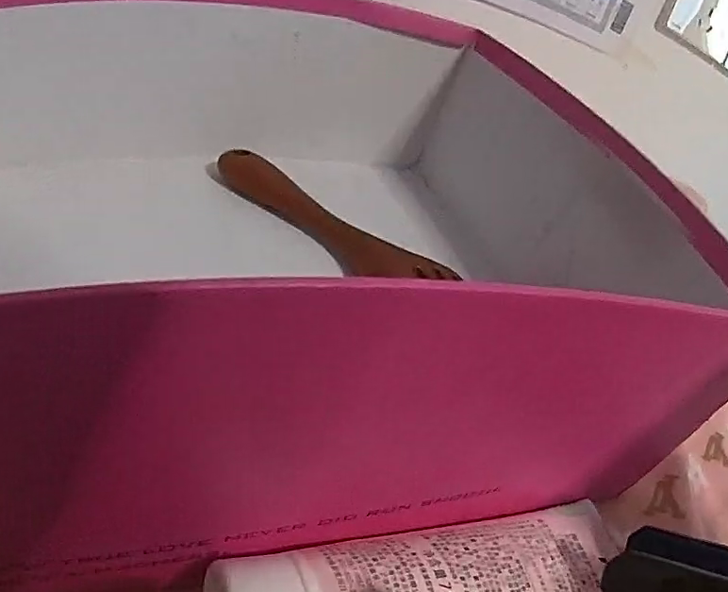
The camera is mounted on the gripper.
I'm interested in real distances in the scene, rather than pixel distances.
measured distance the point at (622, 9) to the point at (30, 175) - 0.394 metres
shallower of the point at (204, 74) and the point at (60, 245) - the point at (60, 245)
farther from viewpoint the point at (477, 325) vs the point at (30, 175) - the point at (30, 175)
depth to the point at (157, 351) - 0.076 metres
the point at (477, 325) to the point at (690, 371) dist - 0.089 metres
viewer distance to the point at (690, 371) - 0.146 metres
